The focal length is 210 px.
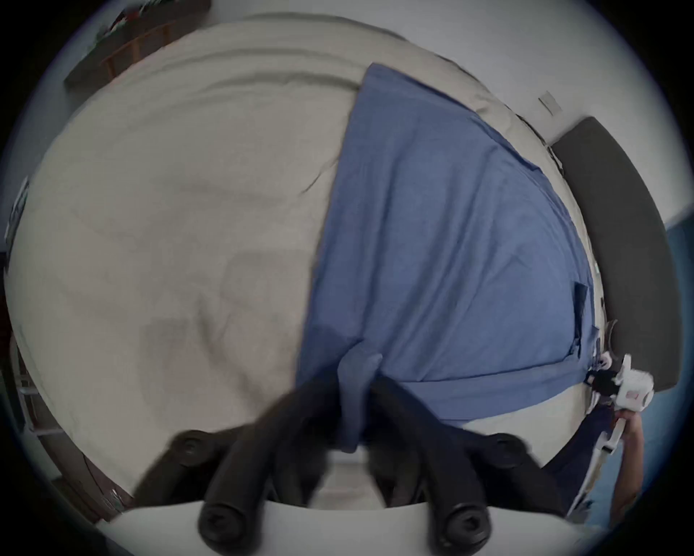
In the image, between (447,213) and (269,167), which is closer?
(269,167)

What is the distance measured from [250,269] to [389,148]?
143mm

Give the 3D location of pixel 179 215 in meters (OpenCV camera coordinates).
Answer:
(-0.102, -0.038, 0.094)

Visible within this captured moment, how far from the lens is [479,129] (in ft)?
0.810

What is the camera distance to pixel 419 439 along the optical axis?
1.87 inches

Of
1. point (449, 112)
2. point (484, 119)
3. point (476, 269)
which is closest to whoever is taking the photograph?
point (476, 269)

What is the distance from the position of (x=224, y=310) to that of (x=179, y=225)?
6.0 cm

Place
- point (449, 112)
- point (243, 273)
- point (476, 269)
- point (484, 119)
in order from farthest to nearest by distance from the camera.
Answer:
point (484, 119), point (449, 112), point (476, 269), point (243, 273)

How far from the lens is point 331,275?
0.115 meters

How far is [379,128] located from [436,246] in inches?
4.68

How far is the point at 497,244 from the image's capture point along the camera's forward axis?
16.3 cm

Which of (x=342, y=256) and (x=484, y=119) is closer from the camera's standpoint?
(x=342, y=256)

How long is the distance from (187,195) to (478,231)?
0.227 metres

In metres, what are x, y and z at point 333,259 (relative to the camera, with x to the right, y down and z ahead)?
(-0.008, -0.011, 0.117)

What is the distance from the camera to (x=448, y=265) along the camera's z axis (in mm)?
141

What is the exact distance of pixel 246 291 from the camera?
0.101m

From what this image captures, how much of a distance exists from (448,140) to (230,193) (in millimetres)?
235

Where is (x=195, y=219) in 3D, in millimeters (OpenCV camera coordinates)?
(-91, -35, 97)

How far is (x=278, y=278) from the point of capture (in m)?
0.107

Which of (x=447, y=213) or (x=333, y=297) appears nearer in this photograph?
(x=333, y=297)

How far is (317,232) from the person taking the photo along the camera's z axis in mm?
118

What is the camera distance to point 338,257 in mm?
119
